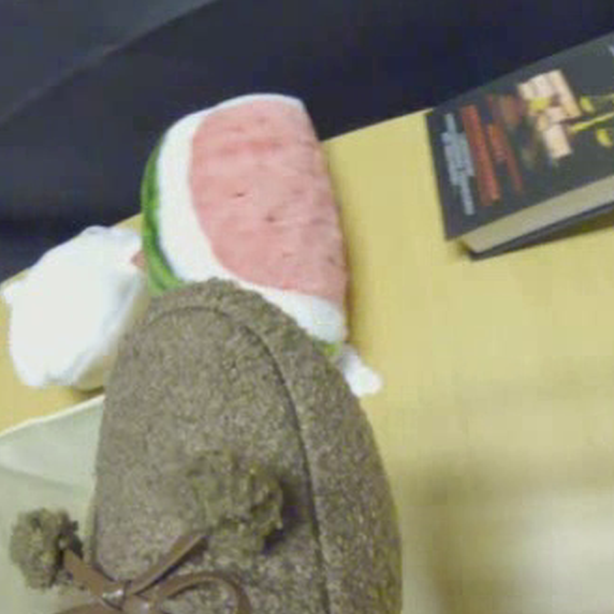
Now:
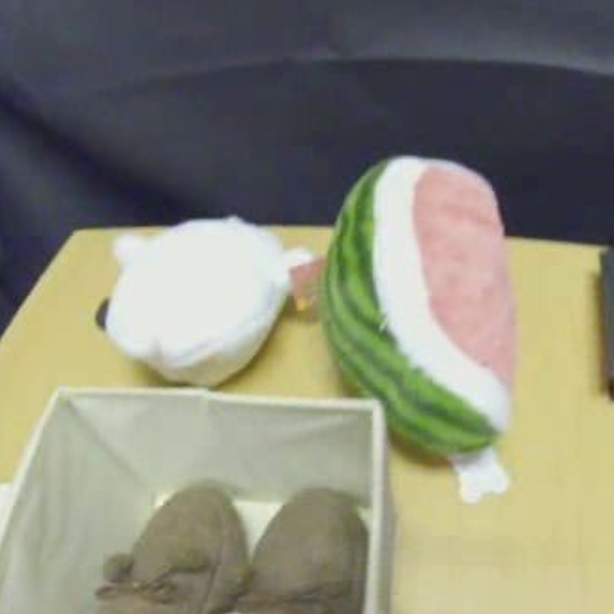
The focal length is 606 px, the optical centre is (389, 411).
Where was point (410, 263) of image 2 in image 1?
[189, 220]
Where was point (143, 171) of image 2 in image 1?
[28, 210]
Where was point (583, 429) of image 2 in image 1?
[448, 299]
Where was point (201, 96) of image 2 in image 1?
[29, 130]
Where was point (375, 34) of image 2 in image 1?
[129, 14]
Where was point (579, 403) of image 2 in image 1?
[440, 273]
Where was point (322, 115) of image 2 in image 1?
[134, 97]
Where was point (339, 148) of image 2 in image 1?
[167, 117]
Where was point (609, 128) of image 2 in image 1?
out of view
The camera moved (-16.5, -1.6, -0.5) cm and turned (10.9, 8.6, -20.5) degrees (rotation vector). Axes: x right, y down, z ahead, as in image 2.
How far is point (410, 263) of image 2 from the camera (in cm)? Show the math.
Same point in image 1: (189, 220)
Lens distortion: too large to triangulate
Depth by eye: about 40.7 cm
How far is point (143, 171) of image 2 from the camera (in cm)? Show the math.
Same point in image 1: (28, 210)
Lens distortion: too large to triangulate
Depth by eye: about 69.4 cm
